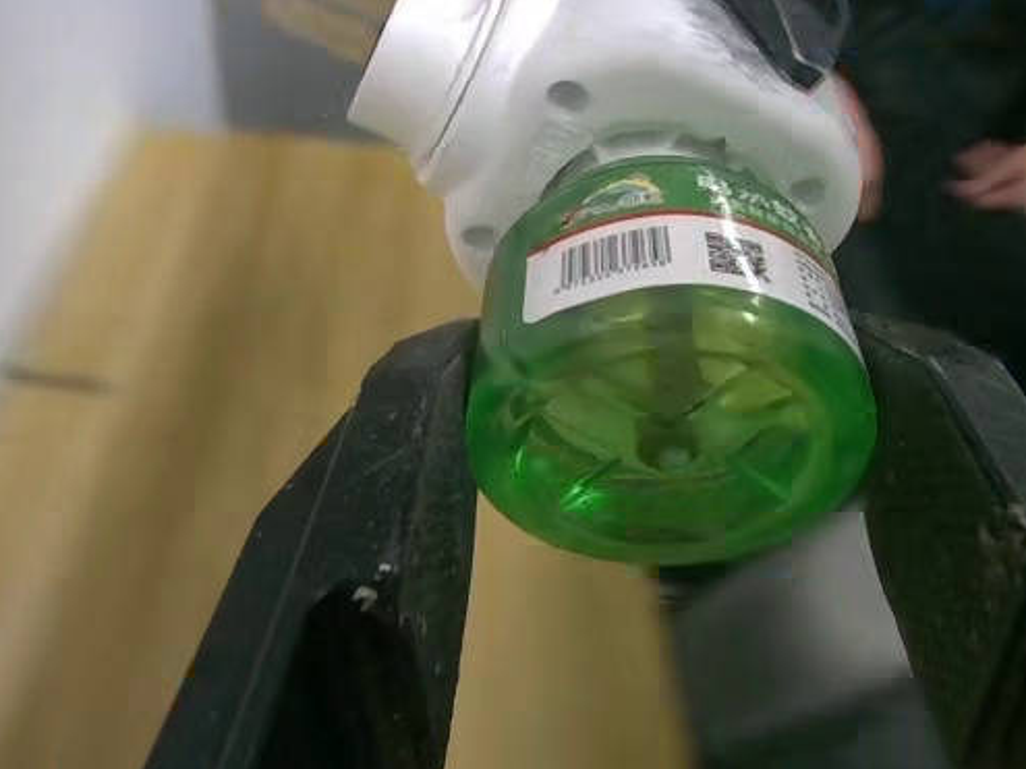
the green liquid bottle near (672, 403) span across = 3.9 cm
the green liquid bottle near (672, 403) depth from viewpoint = 8.1 cm
